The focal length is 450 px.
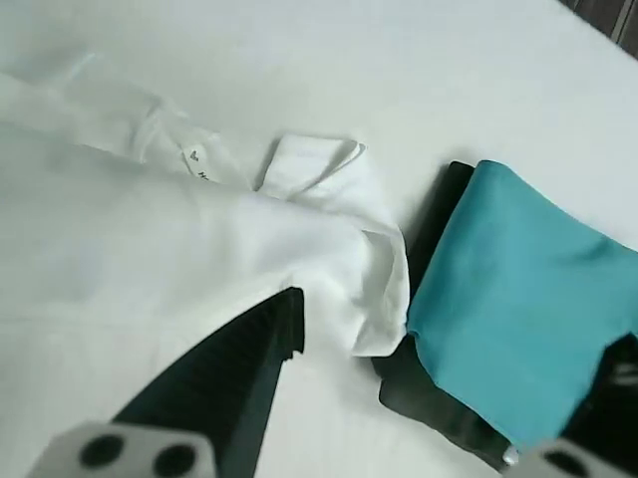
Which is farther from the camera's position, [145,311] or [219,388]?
[145,311]

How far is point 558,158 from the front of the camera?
0.301 meters

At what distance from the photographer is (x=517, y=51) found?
0.979 ft

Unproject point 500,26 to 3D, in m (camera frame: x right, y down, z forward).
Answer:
(0.112, -0.140, 0.296)

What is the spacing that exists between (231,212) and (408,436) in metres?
0.166

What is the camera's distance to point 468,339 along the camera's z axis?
223 mm

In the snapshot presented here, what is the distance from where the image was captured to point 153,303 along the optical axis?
23.6cm

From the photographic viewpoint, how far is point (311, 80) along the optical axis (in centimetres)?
26.4

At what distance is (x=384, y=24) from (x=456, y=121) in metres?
0.074

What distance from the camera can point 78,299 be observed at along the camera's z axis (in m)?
0.228

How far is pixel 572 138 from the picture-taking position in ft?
1.000

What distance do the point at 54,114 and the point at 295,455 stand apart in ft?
0.725

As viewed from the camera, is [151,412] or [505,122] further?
[505,122]

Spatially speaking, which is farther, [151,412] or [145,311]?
[145,311]

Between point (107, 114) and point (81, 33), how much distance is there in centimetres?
4.4

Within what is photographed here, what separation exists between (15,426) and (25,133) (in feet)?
0.475

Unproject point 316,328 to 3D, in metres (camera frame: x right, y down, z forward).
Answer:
(-0.008, 0.050, 0.253)

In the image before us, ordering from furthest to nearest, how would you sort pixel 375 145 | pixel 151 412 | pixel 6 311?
1. pixel 375 145
2. pixel 6 311
3. pixel 151 412

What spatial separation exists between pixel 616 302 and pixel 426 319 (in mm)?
122

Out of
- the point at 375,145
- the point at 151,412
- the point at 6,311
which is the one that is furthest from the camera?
the point at 375,145

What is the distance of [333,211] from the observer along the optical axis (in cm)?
26.1

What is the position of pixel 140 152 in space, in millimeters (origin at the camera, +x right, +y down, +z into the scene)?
(-100, -46, 239)

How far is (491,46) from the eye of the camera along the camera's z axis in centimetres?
29.4
